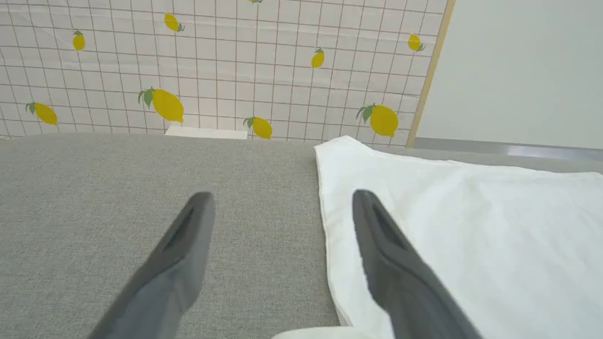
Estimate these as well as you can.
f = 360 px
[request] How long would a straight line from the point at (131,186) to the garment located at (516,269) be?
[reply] About 35.2 cm
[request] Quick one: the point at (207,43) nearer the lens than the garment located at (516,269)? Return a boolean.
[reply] False
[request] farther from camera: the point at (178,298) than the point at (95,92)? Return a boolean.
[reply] False
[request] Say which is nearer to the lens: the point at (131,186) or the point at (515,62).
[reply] The point at (131,186)
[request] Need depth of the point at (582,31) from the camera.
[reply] About 110.5 cm
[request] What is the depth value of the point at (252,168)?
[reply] About 39.5 cm
